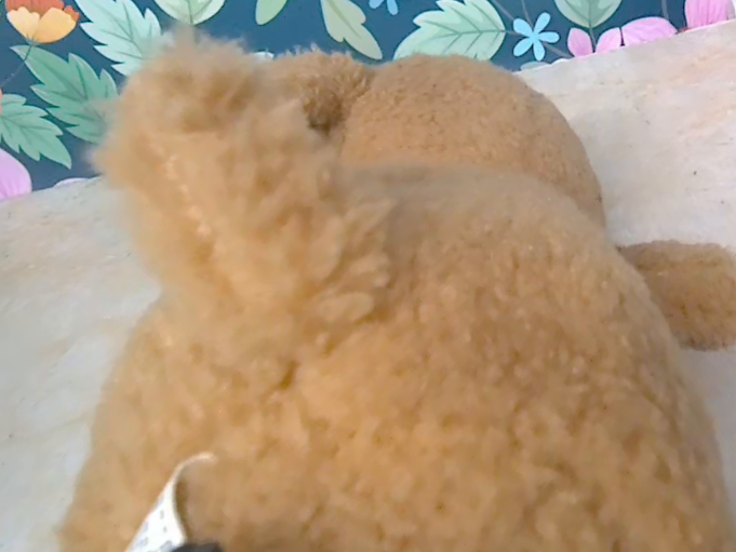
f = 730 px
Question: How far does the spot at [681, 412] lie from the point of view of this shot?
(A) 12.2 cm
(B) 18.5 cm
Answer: A

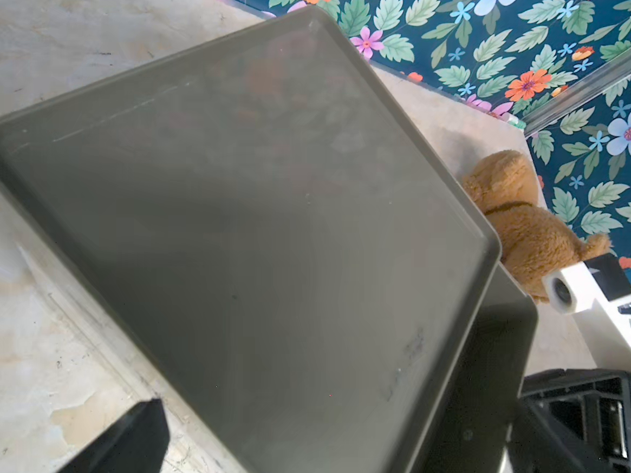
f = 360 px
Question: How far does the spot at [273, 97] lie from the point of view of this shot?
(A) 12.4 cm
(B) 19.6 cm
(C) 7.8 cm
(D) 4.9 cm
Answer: B

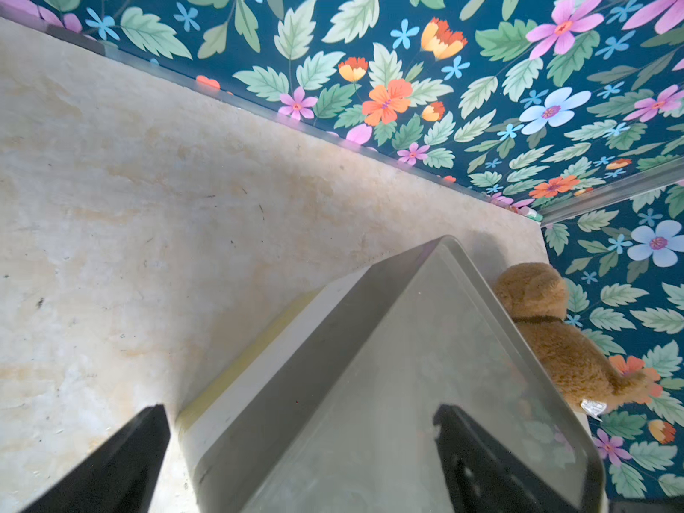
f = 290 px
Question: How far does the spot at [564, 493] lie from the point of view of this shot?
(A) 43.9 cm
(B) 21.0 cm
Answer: B

